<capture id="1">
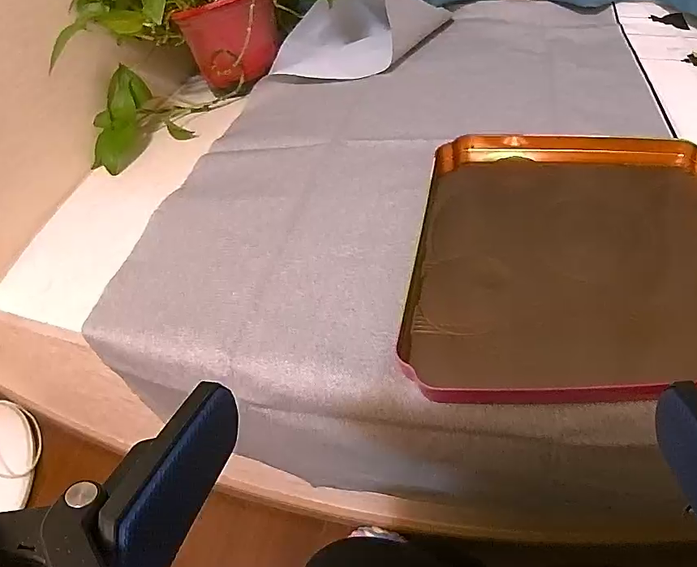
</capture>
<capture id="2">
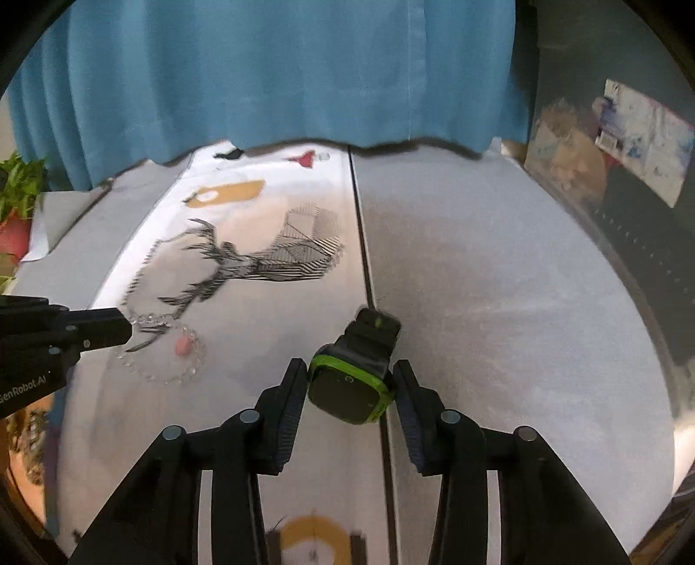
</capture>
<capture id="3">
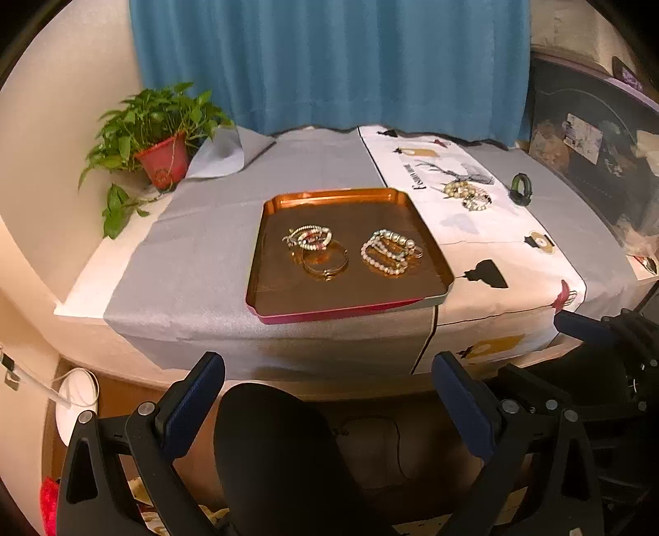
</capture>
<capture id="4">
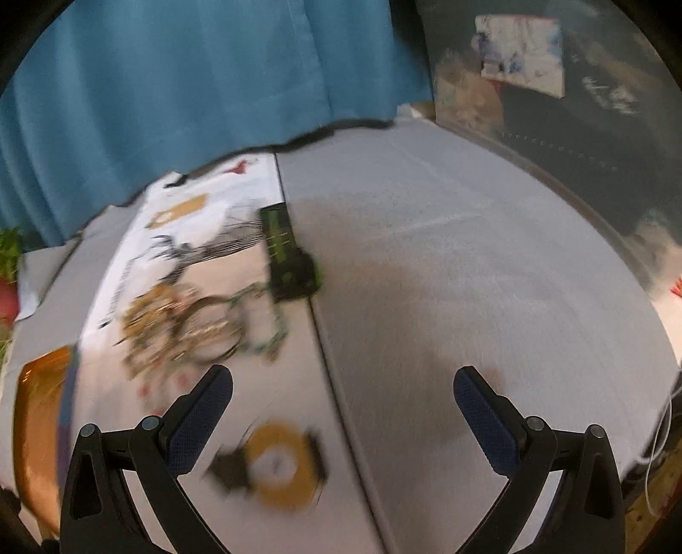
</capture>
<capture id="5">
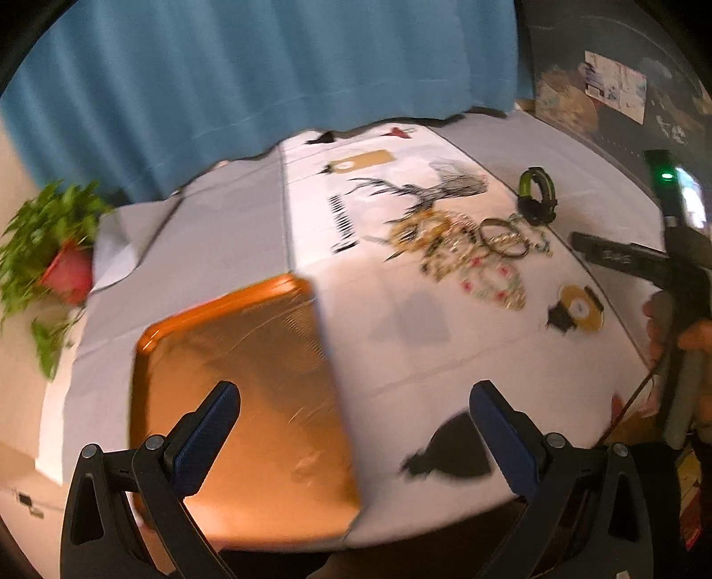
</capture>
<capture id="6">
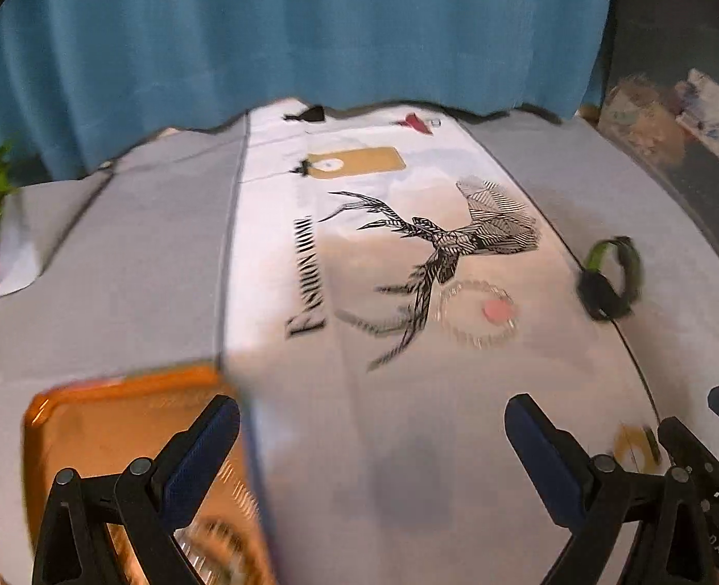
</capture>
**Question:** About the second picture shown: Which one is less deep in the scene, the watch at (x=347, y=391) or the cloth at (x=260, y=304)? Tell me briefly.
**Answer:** The watch is nearer.

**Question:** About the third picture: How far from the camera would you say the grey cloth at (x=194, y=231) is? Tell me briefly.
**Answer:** About 0.414 metres.

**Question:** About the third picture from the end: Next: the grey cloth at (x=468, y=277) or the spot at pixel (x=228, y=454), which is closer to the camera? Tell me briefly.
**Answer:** That's the spot at pixel (x=228, y=454).

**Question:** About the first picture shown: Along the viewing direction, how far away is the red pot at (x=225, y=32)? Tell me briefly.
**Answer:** Roughly 0.573 metres from the viewpoint.

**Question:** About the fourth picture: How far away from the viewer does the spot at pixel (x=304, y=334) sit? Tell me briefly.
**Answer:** It's 0.181 metres away.

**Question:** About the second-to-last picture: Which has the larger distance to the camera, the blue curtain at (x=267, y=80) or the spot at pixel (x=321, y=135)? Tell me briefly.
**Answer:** Probably the spot at pixel (x=321, y=135).

